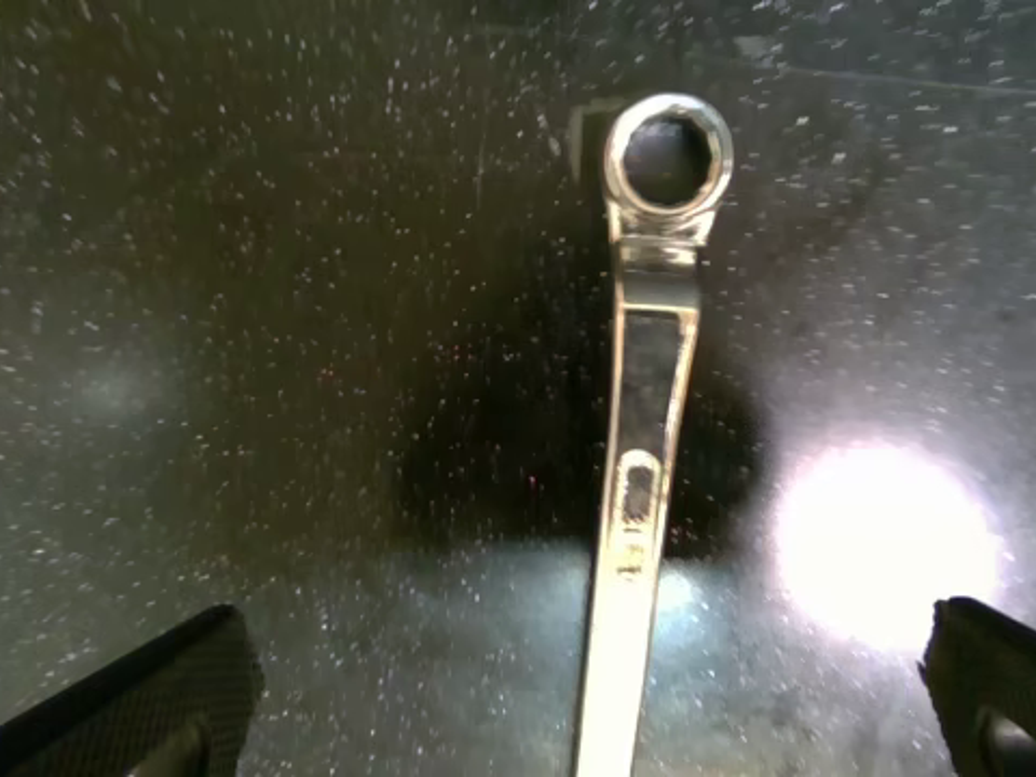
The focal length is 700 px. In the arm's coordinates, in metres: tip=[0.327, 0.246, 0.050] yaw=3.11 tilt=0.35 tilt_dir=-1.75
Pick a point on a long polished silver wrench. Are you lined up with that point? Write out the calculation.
Long polished silver wrench: at (633, 497)
Going straight down, the gripper lands at: (578, 543)
Gap right in the image: about 0.010 m
Gap up in the image: about 0.011 m
Image right, in the arm's axes = (cos(yaw), sin(yaw)) = (cos(3.11), sin(3.11)) = (-1.000, 0.032)
Image up, in the arm's axes = (-sin(yaw), cos(yaw)) = (-0.032, -1.000)
Move = gap right * image right + gap up * image up = 0.010 * (-1.000, 0.032) + 0.011 * (-0.032, -1.000) = (-0.010, -0.011) m
New position = tip + move = (0.327, 0.246) + (-0.010, -0.011) = (0.317, 0.235) m
Distance to move = sqrt((-0.010)^2 + (-0.011)^2) = 0.015 m
Lined up (within 0.02 m)? 0.015 < 0.02, so yes
